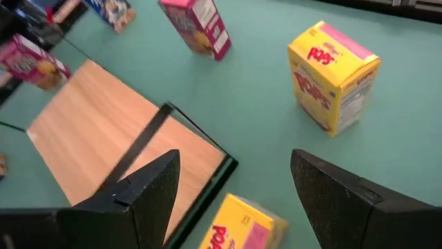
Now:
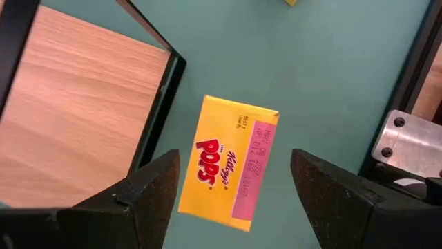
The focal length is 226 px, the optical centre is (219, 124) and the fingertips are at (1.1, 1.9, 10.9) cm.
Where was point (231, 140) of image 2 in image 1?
[235, 230]
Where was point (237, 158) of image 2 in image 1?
[236, 246]
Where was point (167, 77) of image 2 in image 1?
[219, 171]
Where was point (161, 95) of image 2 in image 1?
[212, 183]
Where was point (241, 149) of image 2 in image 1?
[240, 240]
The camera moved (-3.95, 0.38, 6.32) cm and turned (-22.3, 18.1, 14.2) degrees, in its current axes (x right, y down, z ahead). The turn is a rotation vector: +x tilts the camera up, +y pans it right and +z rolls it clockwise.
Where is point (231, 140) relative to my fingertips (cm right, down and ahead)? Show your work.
Same point in image 1: (235, 230)
Lens distortion: small
Without the rotation = (235, 230) rotated by (22.3, -18.1, -14.2) degrees = (178, 138)
Parallax in x = 178 - 231 = -53 px
Pixels from centre = 178 - 219 = -41 px
Depth = (focal length × move right - pixels from centre × move ahead) / parallax = (226 × (-3.95) - (-41) × 6.32) / (-53) = (-892.7 - (-259.12)) / (-53) = -633.58 / (-53) = 12.0 cm
Right of the camera = (x - centre x) × depth / focal length = (231 - 219) × 12.0 / 226 = 0.6 cm
Down from the camera = (y - centre y) × depth / focal length = (140 - 124) × 12.0 / 226 = 0.8 cm
Offset = (right, down, depth) - fingertips = (0.6, 0.8, 12.0) - (1.1, 1.9, 10.9) = (-0.5, -1.1, 1.1) cm
Between the fingers? maybe
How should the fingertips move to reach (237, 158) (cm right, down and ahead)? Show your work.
Same point in image 1: (236, 246)
Lens distortion: small
Without the rotation = (236, 246) rotated by (22.3, -18.1, -14.2) degrees = (182, 150)
Parallax in x = 182 - 237 = -55 px
Pixels from centre = 182 - 219 = -37 px
Depth = (focal length × move right - pixels from centre × move ahead) / parallax = (226 × (-3.95) - (-37) × 6.32) / (-55) = (-892.7 - (-233.84)) / (-55) = -658.86 / (-55) = 12.0 cm
Right of the camera = (x - centre x) × depth / focal length = (237 - 219) × 12.0 / 226 = 1.0 cm
Down from the camera = (y - centre y) × depth / focal length = (158 - 124) × 12.0 / 226 = 1.8 cm
Offset = (right, down, depth) - fingertips = (1.0, 1.8, 12.0) - (1.1, 1.9, 10.9) = (-0.1, -0.1, 1.1) cm
Between the fingers? maybe
